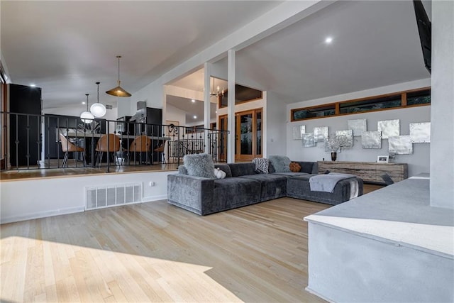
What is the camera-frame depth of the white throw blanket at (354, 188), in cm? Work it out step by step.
Edges: (354, 179), (354, 198)
True span across the line of sight ≈ 35.8 cm
Span in the image = 198 − 179 = 19 px
Focal length ≈ 220 px
Distance from the camera = focal length × true span / span in the image = 220 × 35.8 / 19 = 414.5 cm
